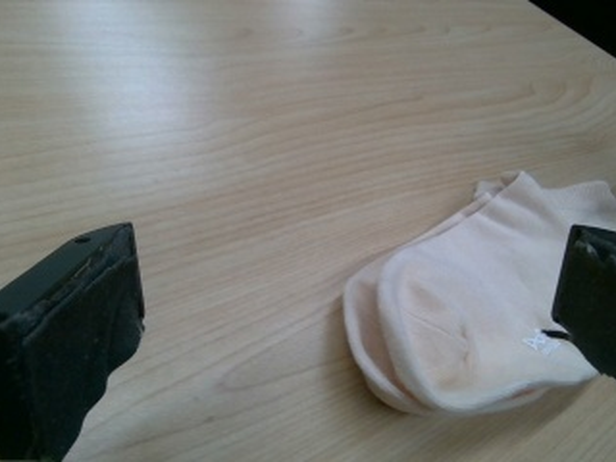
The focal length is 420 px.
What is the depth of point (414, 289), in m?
0.160
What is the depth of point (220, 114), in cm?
22.7
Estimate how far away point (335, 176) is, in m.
0.218
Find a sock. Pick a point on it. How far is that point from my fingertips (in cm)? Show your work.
Where the fingertips would meet: pixel (339, 258), depth: about 11.4 cm
Sock: pixel (466, 283), depth: about 17.4 cm
Ahead = object depth - fingertip depth = 17.4 - 11.4 = 6.0 cm
Right of the fingertips: about 5.8 cm
Down from the fingertips: about 1.4 cm
Straight-line distance = sqrt(ahead^2 + right^2 + down^2) = sqrt(6.0^2 + 5.8^2 + 1.4^2) = 8.5 cm
